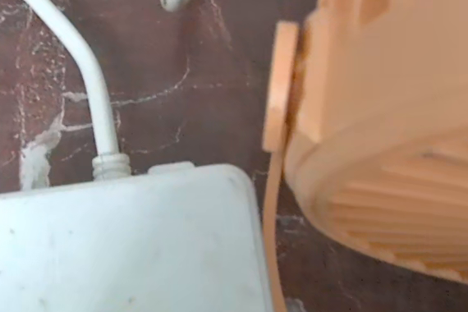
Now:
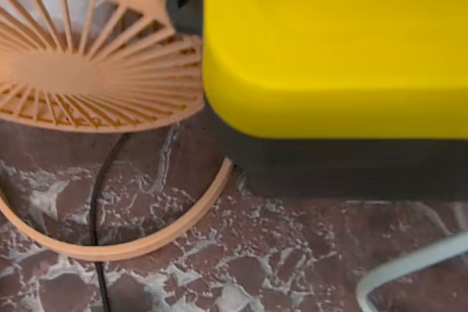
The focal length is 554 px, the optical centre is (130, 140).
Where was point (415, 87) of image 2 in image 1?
out of view
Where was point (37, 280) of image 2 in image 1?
out of view
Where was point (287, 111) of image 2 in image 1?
out of view
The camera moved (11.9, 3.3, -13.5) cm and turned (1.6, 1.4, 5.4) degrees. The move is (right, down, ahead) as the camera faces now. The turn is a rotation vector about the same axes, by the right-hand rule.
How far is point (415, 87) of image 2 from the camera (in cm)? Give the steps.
Match in image 1: out of view, so can't triangulate
Estimated depth ~ 11.6 cm
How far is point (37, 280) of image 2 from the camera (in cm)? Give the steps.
Match in image 1: out of view, so can't triangulate
Estimated depth ~ 27.3 cm
